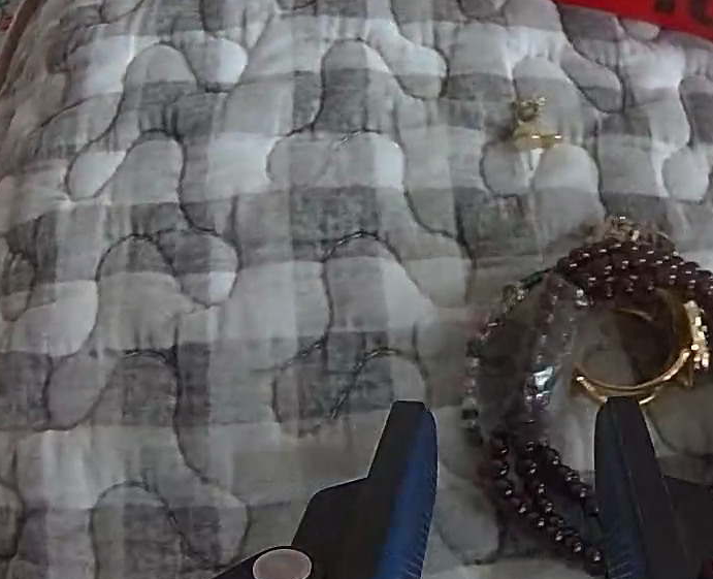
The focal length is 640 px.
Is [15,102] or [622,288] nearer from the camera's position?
[622,288]

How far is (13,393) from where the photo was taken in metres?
0.144

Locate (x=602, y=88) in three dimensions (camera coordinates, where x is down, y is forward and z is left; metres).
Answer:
(-0.050, 0.176, -0.060)

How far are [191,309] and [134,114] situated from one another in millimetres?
49

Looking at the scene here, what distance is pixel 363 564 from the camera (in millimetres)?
84

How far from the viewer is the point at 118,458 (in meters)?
0.136

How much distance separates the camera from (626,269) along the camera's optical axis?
0.490 ft

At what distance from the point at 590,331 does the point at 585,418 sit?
18 mm

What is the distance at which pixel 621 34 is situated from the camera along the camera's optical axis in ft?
0.601

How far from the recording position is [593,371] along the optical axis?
0.485 ft

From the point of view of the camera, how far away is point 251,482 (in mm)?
135

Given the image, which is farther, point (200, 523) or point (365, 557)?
point (200, 523)

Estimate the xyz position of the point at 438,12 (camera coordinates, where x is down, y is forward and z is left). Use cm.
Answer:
(-6.7, 17.7, -1.8)

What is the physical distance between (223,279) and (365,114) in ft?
0.160

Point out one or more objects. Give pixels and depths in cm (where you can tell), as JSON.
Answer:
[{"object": "gold earring", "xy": [528, 130], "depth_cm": 16.6}, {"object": "gold ring", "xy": [626, 373]}]

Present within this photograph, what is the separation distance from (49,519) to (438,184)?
0.105 metres

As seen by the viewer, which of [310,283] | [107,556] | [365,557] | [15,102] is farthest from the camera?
[15,102]

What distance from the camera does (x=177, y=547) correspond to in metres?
0.130
